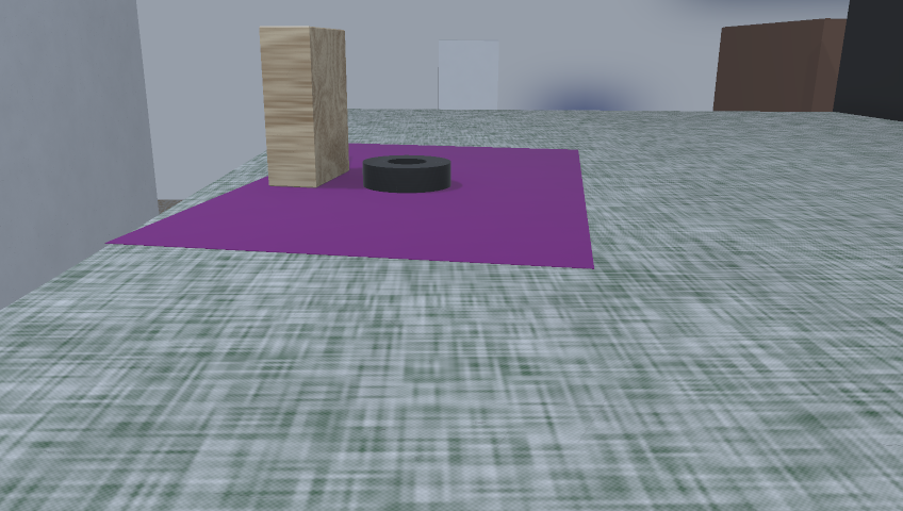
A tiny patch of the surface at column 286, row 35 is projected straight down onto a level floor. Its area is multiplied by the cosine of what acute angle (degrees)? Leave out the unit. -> 90
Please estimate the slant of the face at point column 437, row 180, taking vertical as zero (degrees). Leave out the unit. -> 0
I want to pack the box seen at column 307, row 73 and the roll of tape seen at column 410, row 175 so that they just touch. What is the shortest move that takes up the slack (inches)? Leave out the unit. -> 1.2
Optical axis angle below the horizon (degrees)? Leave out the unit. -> 16
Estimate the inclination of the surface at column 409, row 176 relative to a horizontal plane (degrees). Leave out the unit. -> 90
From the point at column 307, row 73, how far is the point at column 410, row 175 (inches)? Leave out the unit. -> 4.2
